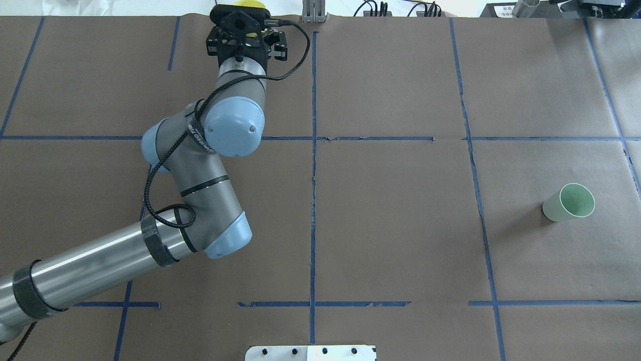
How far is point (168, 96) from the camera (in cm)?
93.6
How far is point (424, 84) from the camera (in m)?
0.959
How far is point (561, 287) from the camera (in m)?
0.772
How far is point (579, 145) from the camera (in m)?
0.896
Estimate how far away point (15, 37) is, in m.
0.997
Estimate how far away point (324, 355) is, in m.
0.707
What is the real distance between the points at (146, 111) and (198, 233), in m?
0.567
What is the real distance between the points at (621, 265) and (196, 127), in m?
0.941
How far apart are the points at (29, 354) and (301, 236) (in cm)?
59.8
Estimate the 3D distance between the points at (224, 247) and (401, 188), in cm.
48.4
